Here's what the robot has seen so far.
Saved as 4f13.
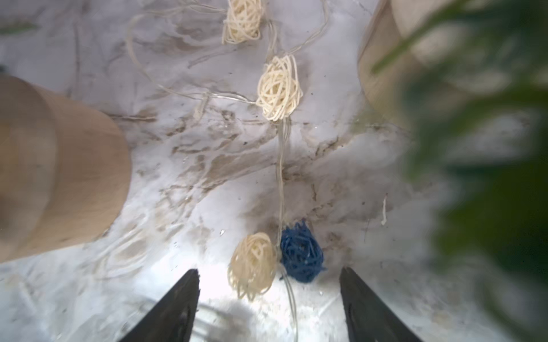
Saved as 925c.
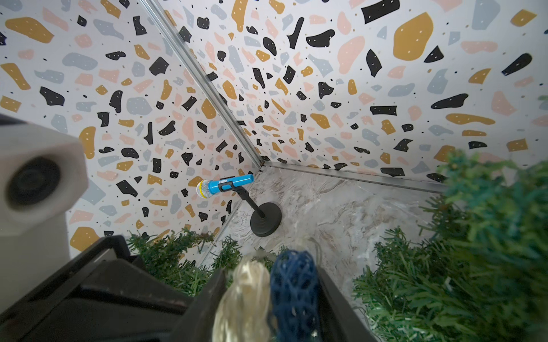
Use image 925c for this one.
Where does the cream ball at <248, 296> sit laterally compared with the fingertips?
left by 1.0cm
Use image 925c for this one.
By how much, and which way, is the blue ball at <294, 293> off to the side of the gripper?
right by 0.9cm
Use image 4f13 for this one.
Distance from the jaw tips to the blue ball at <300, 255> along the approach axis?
1.8cm
